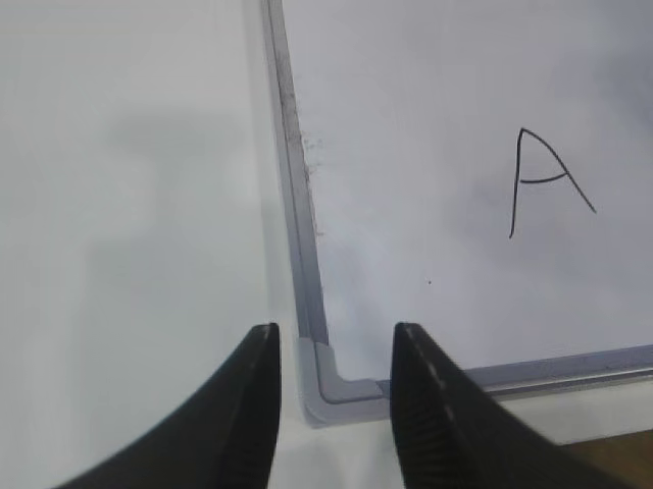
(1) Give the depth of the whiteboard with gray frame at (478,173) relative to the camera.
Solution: 0.344 meters
